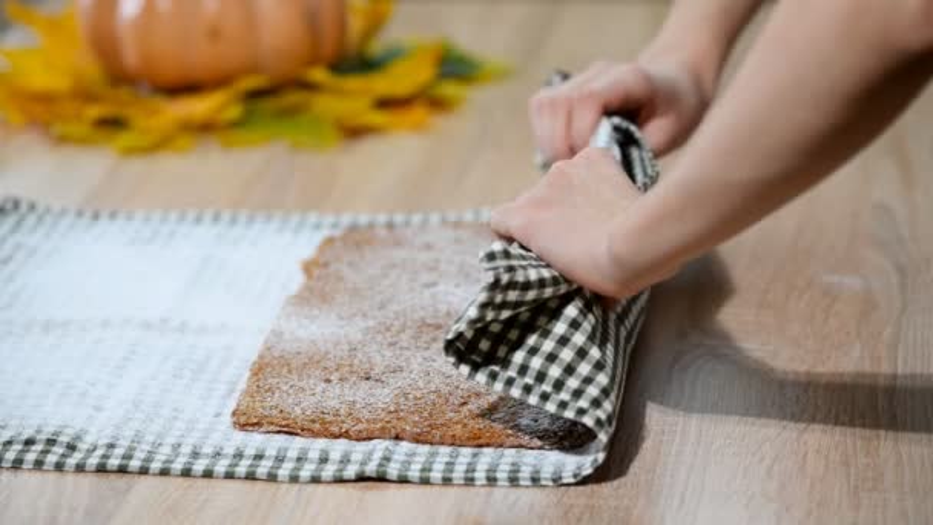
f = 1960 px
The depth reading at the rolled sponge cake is 140 centimetres.
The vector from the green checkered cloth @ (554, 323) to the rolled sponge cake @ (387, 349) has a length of 16 centimetres.
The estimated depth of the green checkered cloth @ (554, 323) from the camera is 128 centimetres.
